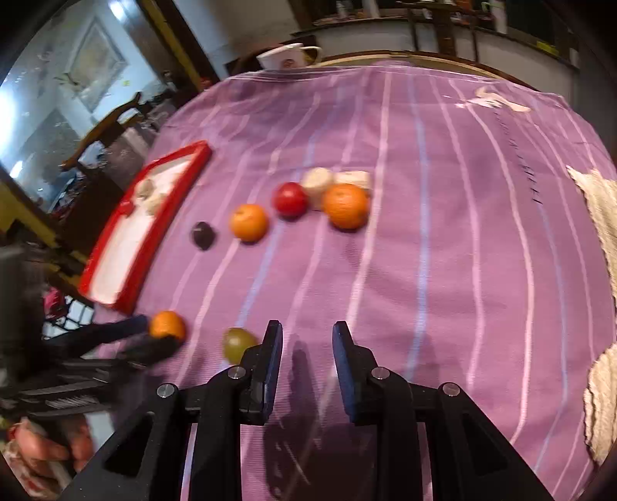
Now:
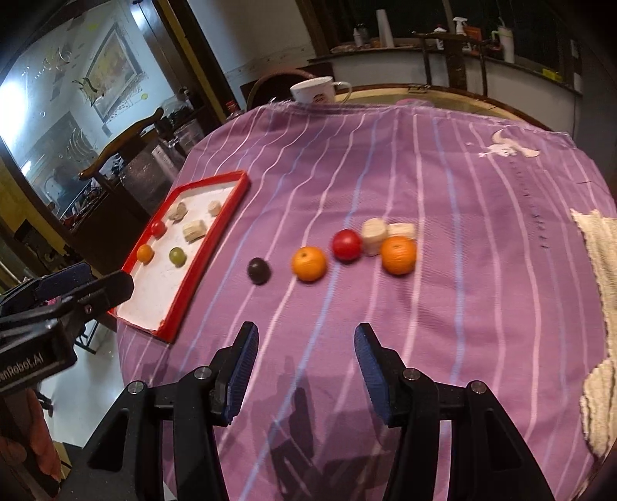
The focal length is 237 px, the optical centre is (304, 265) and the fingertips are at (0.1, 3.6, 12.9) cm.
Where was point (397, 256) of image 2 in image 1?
[340, 206]
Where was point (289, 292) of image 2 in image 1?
[230, 255]
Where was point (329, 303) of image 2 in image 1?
[268, 265]
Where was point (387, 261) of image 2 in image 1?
[331, 213]
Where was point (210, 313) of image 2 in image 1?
[160, 283]
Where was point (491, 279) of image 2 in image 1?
[466, 234]
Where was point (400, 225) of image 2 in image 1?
[350, 173]
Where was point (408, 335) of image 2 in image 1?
[353, 300]
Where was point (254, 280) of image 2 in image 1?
[199, 246]
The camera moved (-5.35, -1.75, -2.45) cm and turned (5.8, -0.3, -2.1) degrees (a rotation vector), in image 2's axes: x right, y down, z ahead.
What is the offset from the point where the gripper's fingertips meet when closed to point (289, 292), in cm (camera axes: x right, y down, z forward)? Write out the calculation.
Match in image 1: (230, 255)
Lens distortion: small
Without the rotation = (230, 255) rotated by (-5.8, 0.3, 2.1) degrees = (231, 276)
Parallax in x = 231 − 289 = -58 px
Pixels from centre = 231 − 304 = -73 px
Depth = (focal length × move right − pixels from centre × move ahead) ÷ parallax = (237 × (-5.35) − (-73) × (-2.45)) ÷ (-58) = (-1267.95 − 178.85) ÷ (-58) = -1446.8 ÷ (-58) = 24.9 cm
Right of the camera = (x − centre x) × depth ÷ focal length = (289 − 304) × 24.9 ÷ 237 = -1.6 cm
Down from the camera = (y − centre y) × depth ÷ focal length = (292 − 265) × 24.9 ÷ 237 = 2.8 cm
From the fingertips = (right, down, depth) − fingertips = (-1.6, 2.8, 24.9) − (0.1, 3.6, 12.9) = (-1.7, -0.8, 12.0) cm
Between the fingers? no
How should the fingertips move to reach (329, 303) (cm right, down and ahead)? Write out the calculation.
Match in image 1: (268, 265)
Lens distortion: small
Without the rotation = (268, 265) rotated by (-5.8, 0.3, 2.1) degrees = (269, 288)
Parallax in x = 269 − 329 = -60 px
Pixels from centre = 269 − 304 = -35 px
Depth = (focal length × move right − pixels from centre × move ahead) ÷ parallax = (237 × (-5.35) − (-35) × (-2.45)) ÷ (-60) = (-1267.95 − 85.75) ÷ (-60) = -1353.7 ÷ (-60) = 22.6 cm
Right of the camera = (x − centre x) × depth ÷ focal length = (329 − 304) × 22.6 ÷ 237 = 2.4 cm
Down from the camera = (y − centre y) × depth ÷ focal length = (303 − 265) × 22.6 ÷ 237 = 3.6 cm
From the fingertips = (right, down, depth) − fingertips = (2.4, 3.6, 22.6) − (0.1, 3.6, 12.9) = (2.3, 0.0, 9.7) cm
Between the fingers? no
